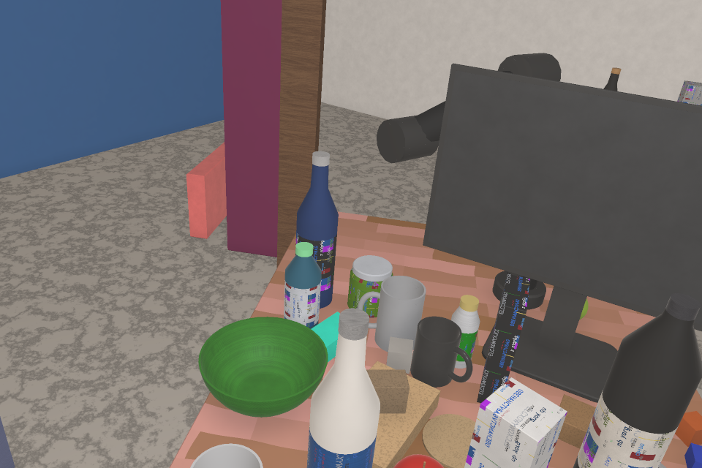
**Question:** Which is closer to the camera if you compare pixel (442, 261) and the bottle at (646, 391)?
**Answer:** The bottle at (646, 391)

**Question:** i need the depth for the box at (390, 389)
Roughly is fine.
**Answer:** Approx. 0.78 m

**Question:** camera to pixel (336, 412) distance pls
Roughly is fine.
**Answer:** Approx. 0.57 m

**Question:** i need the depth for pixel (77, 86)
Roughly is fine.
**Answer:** Approx. 3.18 m

